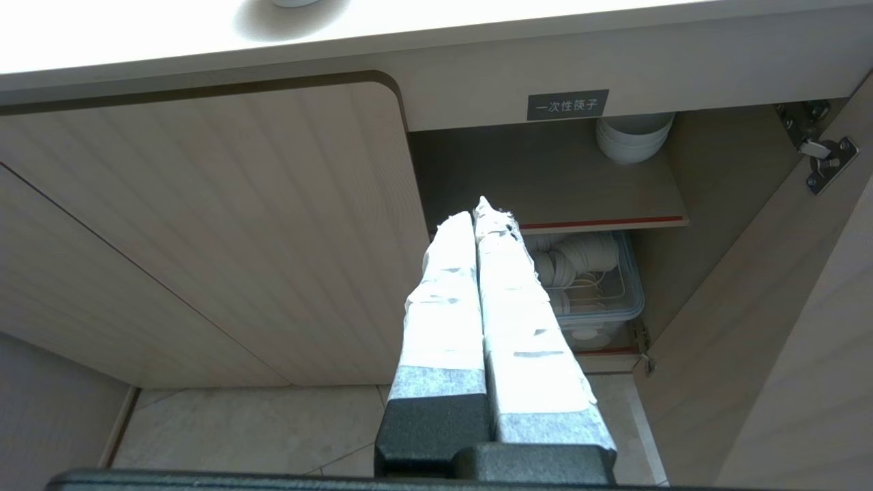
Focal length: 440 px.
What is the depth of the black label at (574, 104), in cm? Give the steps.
Real size ≈ 6.7 cm
Edge pixels: (527, 108), (606, 102)
Apparent size = √((606 − 527)² + (108 − 102)²) = 79 px
Distance = focal length × real size ÷ apparent size = 440 × 6.7 ÷ 79 = 37.3 cm
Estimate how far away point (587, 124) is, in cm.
81.6
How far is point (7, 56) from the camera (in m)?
0.340
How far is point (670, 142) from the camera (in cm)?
72.9
